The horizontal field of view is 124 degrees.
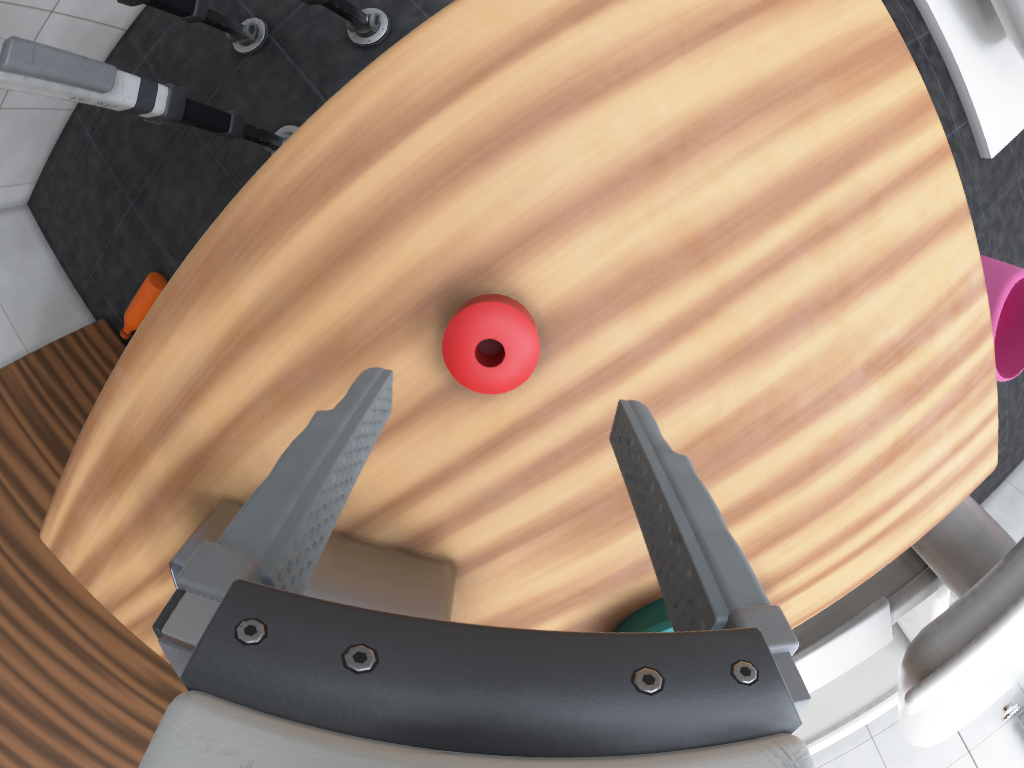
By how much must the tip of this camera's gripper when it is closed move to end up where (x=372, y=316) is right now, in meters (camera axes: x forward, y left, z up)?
(0.094, 0.078, 0.047)

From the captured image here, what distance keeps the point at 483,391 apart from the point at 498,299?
50mm

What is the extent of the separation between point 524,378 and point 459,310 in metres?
0.050

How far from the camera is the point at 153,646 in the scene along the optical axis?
427 millimetres

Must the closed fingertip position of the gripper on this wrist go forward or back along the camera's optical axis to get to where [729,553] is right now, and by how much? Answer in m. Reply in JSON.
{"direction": "back", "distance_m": 0.076}

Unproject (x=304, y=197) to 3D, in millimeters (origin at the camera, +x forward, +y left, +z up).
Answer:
(234, 117, 105)

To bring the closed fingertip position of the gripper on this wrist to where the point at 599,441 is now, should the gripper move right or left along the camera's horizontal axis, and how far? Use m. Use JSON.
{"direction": "right", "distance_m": 0.058}

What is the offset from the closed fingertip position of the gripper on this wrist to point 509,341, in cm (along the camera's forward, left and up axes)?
(7.3, -0.2, 2.9)

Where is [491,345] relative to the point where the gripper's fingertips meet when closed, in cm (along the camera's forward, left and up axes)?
(9.4, 0.9, 2.9)

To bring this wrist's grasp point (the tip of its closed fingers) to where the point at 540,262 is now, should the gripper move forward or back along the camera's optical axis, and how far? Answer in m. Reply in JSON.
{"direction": "forward", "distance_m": 0.082}

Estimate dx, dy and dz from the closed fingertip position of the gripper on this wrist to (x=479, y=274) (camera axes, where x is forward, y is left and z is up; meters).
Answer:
(0.085, 0.015, 0.068)

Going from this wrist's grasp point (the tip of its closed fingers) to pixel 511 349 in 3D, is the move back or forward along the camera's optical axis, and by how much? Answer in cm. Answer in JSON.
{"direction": "forward", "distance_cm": 7.4}

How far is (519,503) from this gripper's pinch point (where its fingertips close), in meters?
0.161

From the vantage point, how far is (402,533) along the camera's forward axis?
324 millimetres

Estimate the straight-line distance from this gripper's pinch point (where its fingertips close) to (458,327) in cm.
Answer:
8.5

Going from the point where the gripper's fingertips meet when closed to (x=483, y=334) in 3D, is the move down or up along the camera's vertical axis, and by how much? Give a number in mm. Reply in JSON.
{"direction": "up", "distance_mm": 33}

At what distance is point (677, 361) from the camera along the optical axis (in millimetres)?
271

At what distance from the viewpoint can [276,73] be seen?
2.767ft

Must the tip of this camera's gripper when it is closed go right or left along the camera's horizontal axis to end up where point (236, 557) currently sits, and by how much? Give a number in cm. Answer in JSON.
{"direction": "left", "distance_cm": 4.5}

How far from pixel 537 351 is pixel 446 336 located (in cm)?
4.8
